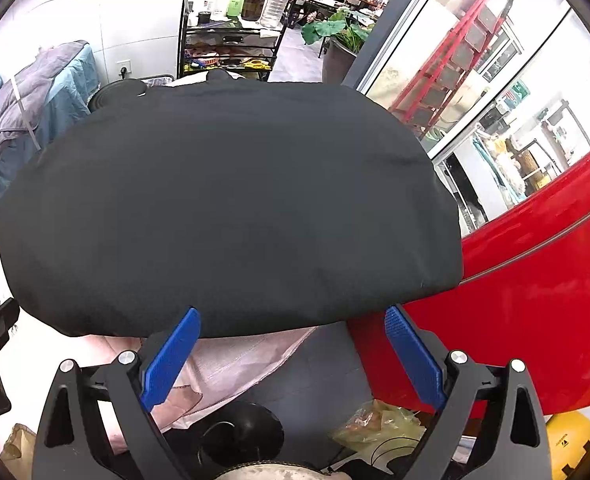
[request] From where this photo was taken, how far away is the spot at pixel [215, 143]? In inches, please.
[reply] 9.5 inches or so.
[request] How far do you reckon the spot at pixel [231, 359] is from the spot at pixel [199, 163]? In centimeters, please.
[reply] approx 37.8 centimeters
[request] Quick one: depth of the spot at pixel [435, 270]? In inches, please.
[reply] It's roughly 10.9 inches from the lens.
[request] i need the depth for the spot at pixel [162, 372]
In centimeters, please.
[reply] Close to 7.3 centimeters.
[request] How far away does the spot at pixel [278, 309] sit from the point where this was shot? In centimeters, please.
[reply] It's about 21.4 centimeters away.
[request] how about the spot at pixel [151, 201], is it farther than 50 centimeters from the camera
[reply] no
